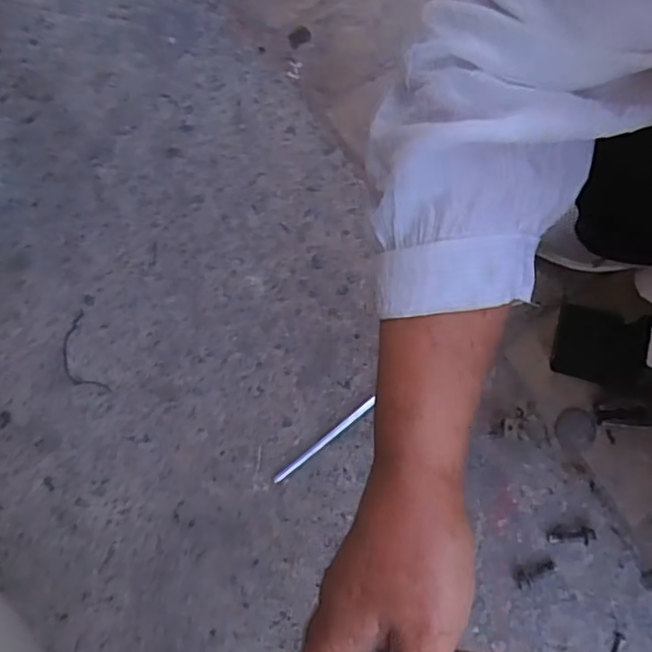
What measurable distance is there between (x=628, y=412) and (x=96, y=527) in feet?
1.58

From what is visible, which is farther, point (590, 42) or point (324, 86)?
point (324, 86)

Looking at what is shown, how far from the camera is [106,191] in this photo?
0.57 meters

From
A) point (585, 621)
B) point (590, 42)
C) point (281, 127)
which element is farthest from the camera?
point (281, 127)

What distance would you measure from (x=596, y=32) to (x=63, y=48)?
1.844 ft

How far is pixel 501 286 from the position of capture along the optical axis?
0.861 ft

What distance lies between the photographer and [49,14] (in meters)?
0.61

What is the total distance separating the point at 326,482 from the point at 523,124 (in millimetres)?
360

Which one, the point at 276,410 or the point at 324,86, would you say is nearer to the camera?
the point at 276,410

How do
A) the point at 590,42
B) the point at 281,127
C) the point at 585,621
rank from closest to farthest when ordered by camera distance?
1. the point at 590,42
2. the point at 585,621
3. the point at 281,127

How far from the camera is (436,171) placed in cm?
24.5

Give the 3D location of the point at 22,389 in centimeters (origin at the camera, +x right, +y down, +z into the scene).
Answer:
(-27.6, 5.8, 53.1)

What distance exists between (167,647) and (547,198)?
456 millimetres

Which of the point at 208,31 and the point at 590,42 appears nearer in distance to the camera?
the point at 590,42

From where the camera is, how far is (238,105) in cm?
58.1

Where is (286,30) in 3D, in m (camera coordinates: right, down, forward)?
(-0.041, -0.312, 0.614)

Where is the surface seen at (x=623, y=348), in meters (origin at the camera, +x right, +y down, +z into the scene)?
(0.275, 0.021, 0.538)

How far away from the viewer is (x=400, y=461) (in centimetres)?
25.2

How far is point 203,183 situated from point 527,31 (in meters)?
0.40

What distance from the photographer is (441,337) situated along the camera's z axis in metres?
0.25

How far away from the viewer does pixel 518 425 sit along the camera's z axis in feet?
1.71

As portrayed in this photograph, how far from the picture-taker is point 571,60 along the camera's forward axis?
230 millimetres

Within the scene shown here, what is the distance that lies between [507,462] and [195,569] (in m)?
0.29
